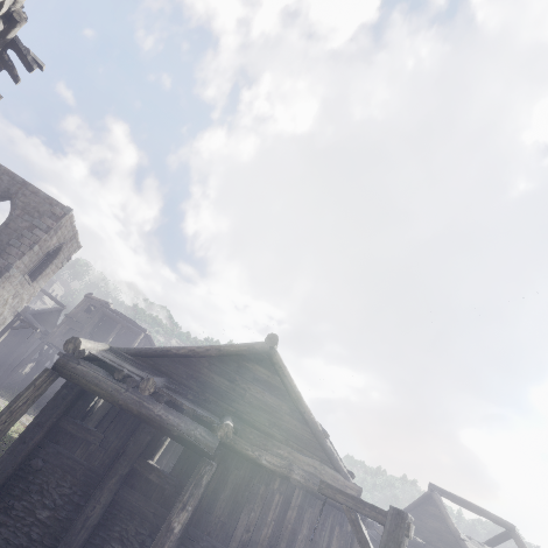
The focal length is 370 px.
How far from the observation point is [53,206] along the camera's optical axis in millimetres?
23007

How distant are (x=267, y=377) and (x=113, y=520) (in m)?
5.50

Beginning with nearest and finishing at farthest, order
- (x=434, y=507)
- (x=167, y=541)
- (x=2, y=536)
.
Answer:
(x=167, y=541) < (x=2, y=536) < (x=434, y=507)

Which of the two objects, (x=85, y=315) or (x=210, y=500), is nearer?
(x=210, y=500)

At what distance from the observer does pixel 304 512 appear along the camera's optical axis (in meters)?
10.9

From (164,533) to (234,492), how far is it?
2.91 m

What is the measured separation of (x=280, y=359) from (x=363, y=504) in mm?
6527

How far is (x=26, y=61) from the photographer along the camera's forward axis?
388 inches

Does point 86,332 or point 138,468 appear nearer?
point 138,468

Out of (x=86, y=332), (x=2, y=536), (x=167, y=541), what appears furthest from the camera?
(x=86, y=332)

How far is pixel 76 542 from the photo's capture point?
9.44m

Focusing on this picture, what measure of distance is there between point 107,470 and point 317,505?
5.97 meters

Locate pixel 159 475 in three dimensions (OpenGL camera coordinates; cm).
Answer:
(-317, -553, -1057)

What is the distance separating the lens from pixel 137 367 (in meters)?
11.8

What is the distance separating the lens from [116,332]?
36.9m

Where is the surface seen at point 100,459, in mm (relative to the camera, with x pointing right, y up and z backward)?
(-4765, -5095, -10532)

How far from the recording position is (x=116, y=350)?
39.2 ft

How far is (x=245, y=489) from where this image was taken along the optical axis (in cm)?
1093

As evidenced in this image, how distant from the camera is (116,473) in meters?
10.2

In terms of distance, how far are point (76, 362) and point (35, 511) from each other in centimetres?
401

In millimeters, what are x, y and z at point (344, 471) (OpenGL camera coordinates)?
(2156, -6024, -11633)

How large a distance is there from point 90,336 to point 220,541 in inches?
1216
